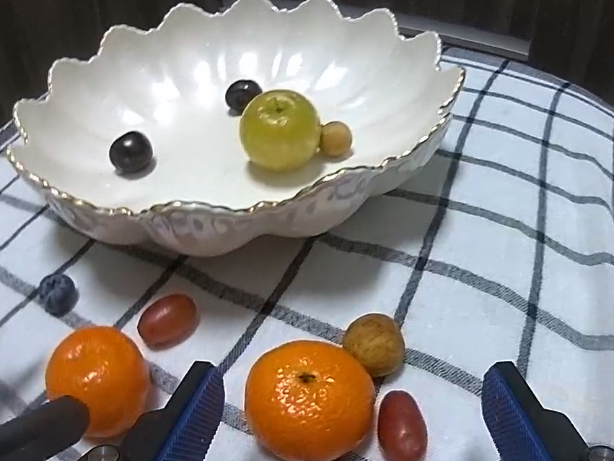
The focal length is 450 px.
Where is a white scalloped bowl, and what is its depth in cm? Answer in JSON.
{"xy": [159, 82], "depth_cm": 32.9}
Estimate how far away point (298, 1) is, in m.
0.720
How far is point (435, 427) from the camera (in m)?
0.163
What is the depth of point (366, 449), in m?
0.157
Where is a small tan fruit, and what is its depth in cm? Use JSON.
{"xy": [336, 137], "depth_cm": 26.9}
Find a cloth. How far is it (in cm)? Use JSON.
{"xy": [548, 245], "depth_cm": 23.3}
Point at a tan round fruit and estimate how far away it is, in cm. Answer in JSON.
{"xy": [372, 336], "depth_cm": 17.0}
